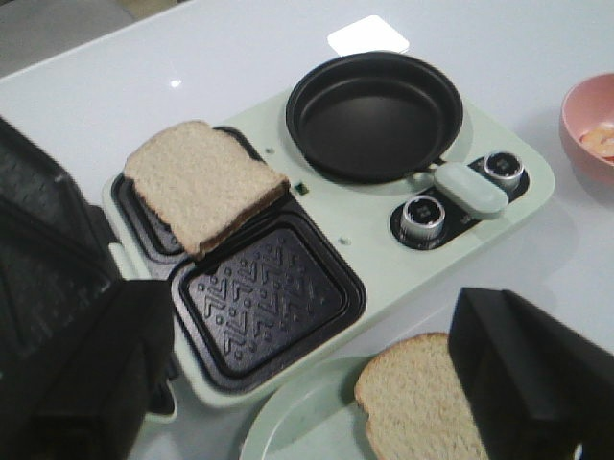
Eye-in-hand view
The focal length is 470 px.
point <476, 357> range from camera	3.6 in
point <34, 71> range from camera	25.6 in
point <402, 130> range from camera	17.8 in
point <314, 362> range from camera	13.9 in
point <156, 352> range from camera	3.7 in
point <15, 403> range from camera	2.7 in
